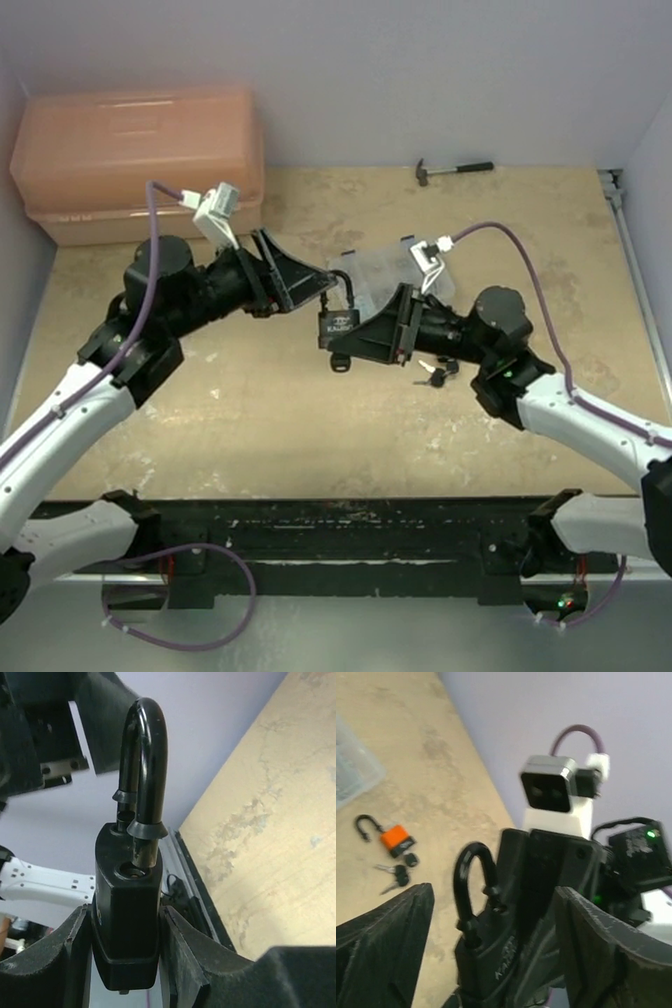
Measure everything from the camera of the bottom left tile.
Determine the distance from point <101, 870> to the black padlock at <126, 896>. Reply in plain English.
Answer: The estimated distance from the black padlock at <126, 896> to point <101, 870> is 1.3 cm.
Determine the distance from point <169, 731> to point <323, 746>. Reply in plain English.
Answer: The estimated distance from point <323, 746> to point <169, 731> is 31.2 cm.
Determine the distance from point <98, 893> to point <280, 771>. Reply in plain English.
Answer: The estimated distance from point <280, 771> to point <98, 893> is 48.1 cm.
Determine the distance from point <101, 860> to point <236, 855>. Reply in plain English.
Answer: The estimated distance from point <236, 855> to point <101, 860> is 44.1 cm.
